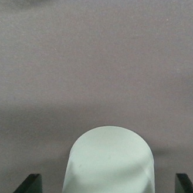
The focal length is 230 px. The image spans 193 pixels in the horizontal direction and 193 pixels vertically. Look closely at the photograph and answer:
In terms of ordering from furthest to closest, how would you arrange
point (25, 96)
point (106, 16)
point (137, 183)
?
point (25, 96) → point (106, 16) → point (137, 183)

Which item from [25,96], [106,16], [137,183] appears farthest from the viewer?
[25,96]

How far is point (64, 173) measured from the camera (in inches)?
8.48

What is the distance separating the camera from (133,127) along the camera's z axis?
0.20 m

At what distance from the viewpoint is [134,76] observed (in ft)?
0.62

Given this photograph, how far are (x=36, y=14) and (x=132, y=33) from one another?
0.08 m

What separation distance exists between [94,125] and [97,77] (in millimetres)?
44

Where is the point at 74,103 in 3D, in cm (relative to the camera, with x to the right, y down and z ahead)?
(-1.8, 0.7, 19.9)

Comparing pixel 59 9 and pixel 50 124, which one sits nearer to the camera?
pixel 59 9

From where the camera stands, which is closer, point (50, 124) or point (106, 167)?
point (106, 167)

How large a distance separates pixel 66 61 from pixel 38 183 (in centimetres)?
9.6

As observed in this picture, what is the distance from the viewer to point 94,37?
0.18 metres

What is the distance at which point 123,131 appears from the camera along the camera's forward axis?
19.4 centimetres

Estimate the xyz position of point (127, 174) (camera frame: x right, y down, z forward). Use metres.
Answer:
(0.020, 0.050, 0.142)

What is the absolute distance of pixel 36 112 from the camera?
0.20m

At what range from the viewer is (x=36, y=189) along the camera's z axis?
14.5cm

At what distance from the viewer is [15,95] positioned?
0.20m

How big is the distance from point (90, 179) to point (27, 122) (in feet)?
0.30

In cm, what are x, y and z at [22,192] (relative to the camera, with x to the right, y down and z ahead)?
(-4.2, 5.4, 13.0)

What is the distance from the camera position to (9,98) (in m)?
0.20

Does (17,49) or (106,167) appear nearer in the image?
(106,167)

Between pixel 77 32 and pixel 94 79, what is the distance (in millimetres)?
40

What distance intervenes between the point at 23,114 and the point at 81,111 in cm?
5.1
